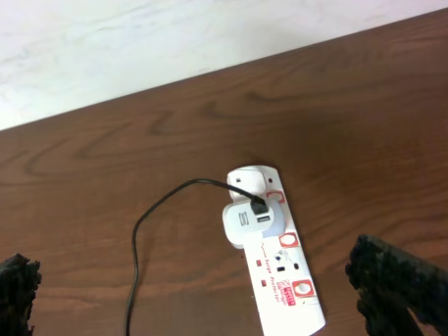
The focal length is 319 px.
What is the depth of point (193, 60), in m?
0.535
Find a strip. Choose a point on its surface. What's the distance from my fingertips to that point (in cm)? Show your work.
Where the fingertips would meet: at (178, 274), depth ~ 9.5 cm
Strip: at (281, 278), depth ~ 35.2 cm
Forward = object depth - fingertip depth = 35.2 - 9.5 = 25.7 cm
Right of the fingertips ~ 11.3 cm
Down from the fingertips ~ 9.9 cm
Total distance = sqrt(forward**2 + right**2 + down**2) = sqrt(25.7**2 + 11.3**2 + 9.9**2) = 29.8 cm
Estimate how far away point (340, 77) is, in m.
0.483
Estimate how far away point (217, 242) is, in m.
0.416
